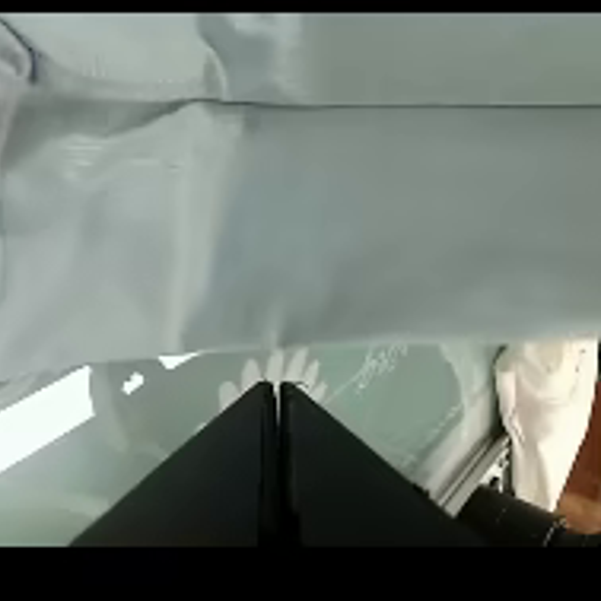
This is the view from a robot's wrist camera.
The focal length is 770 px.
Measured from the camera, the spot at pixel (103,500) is 30.8 cm away.
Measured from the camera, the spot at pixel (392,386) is 50.0 cm away.
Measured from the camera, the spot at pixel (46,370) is 26.2 cm away.
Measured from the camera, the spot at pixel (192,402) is 33.8 cm away.
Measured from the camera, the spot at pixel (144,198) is 27.6 cm away.
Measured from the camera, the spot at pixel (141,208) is 27.6 cm away.
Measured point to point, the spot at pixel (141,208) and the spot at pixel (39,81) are 5.8 cm apart.
